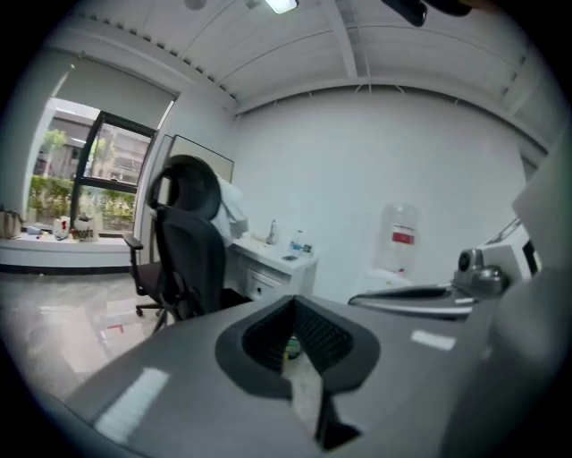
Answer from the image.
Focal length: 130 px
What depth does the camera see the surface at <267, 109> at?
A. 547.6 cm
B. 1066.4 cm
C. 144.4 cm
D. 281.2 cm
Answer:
C. 144.4 cm
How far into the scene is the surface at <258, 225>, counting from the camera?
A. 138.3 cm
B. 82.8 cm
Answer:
A. 138.3 cm
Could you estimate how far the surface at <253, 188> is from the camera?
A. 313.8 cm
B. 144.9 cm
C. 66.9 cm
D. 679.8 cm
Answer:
B. 144.9 cm
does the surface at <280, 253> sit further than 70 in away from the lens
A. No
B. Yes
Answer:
A. No
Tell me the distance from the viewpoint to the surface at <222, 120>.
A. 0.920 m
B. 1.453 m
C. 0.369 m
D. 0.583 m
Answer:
B. 1.453 m
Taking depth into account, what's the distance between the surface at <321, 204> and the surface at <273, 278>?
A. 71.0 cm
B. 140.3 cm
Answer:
A. 71.0 cm
